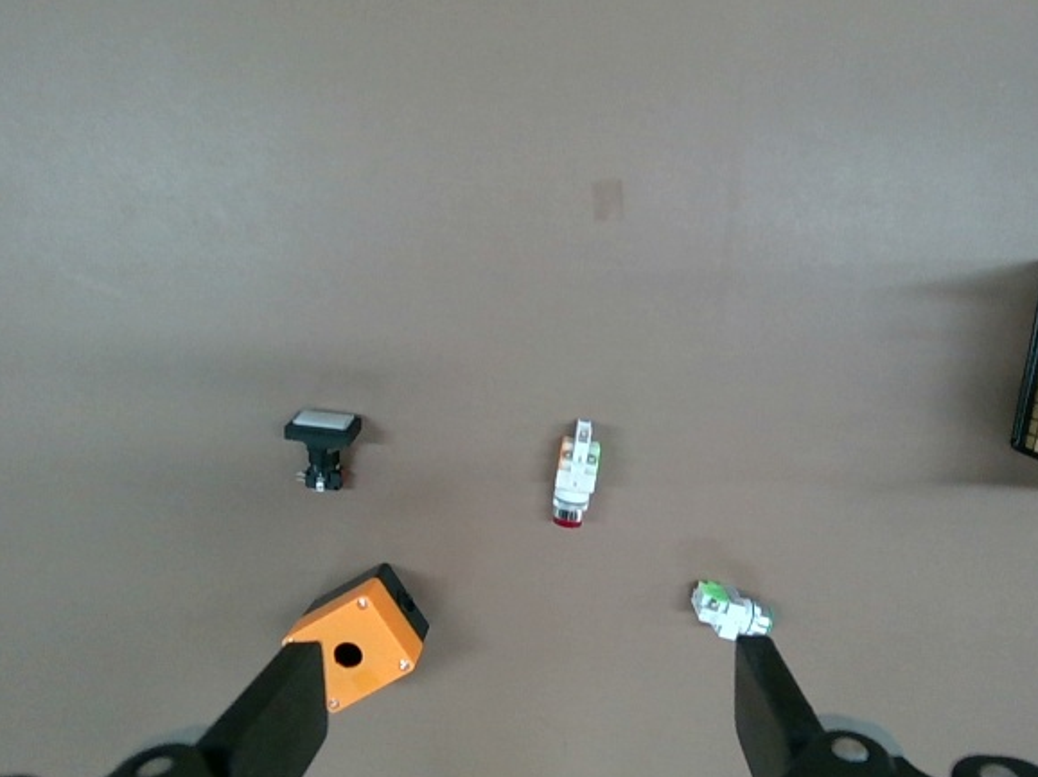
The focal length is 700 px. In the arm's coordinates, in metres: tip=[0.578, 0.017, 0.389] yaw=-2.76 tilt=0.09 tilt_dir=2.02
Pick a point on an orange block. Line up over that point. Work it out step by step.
Orange block: at (367, 625)
Spot straight below the gripper: (562, 380)
Offset right in the picture: about -0.149 m
Offset up in the picture: about -0.173 m
Picture right, in the arm's axes = (cos(yaw), sin(yaw)) = (cos(-2.76), sin(-2.76)) = (-0.928, -0.372)
Picture up, in the arm's axes = (-sin(yaw), cos(yaw)) = (0.372, -0.928)
Move = offset right * picture right + offset up * picture up = -0.149 * (-0.928, -0.372) + (-0.173) * (0.372, -0.928) = (0.074, 0.216) m
New position = tip + move = (0.578, 0.017) + (0.074, 0.216) = (0.652, 0.233) m
Distance to move = sqrt(0.074^2 + 0.216^2) = 0.228 m
Lined up before moving (within 0.02 m)? 0.228 >= 0.02, so no
